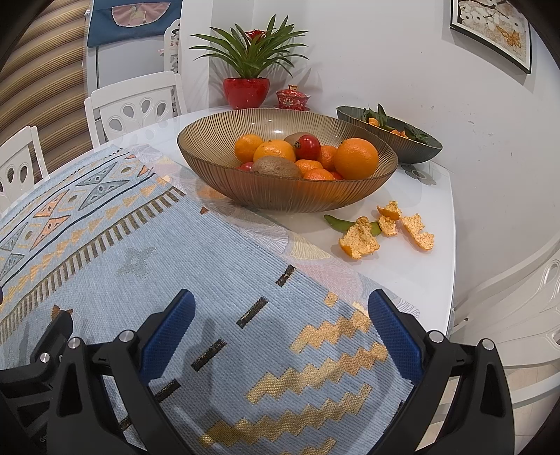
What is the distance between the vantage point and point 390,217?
0.766 ft

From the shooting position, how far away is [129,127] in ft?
1.700

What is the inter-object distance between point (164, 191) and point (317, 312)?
0.685ft

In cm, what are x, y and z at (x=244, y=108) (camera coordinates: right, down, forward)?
(-11.6, -40.1, 62.0)

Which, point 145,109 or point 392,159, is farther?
point 145,109

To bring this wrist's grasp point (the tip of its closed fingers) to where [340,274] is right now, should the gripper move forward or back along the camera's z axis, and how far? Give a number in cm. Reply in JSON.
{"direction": "forward", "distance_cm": 3.2}

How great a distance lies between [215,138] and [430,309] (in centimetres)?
34.0

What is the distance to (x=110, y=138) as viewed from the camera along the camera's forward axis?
479mm

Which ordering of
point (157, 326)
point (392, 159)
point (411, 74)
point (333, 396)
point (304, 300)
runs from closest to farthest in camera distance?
point (157, 326) → point (333, 396) → point (304, 300) → point (392, 159) → point (411, 74)

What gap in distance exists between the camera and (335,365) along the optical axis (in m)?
0.108

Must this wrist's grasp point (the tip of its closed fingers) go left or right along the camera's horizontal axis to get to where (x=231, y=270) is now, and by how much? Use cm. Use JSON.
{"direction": "left", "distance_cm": 3.7}

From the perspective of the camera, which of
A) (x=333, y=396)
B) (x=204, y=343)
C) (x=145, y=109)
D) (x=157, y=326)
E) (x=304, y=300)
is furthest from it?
(x=145, y=109)

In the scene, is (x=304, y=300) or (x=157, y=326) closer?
(x=157, y=326)

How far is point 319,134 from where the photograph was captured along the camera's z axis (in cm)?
34.2

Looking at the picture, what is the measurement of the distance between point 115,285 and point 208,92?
0.740m

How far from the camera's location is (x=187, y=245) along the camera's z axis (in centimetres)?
17.1

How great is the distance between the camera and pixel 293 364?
0.355 ft

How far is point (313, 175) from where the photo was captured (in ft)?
0.734

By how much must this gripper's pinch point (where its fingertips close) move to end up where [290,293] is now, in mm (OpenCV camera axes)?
(6, 7, 16)

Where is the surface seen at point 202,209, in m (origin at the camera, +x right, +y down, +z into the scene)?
(-0.076, -0.021, 0.201)

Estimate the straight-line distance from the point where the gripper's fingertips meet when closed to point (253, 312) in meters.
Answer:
0.025

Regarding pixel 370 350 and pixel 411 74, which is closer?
pixel 370 350

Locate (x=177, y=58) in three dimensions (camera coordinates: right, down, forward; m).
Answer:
(-0.433, -0.730, 0.614)

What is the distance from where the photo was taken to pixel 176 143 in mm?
375

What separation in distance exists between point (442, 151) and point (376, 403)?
2.081 ft

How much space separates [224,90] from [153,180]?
52.7 cm

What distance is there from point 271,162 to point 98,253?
201mm
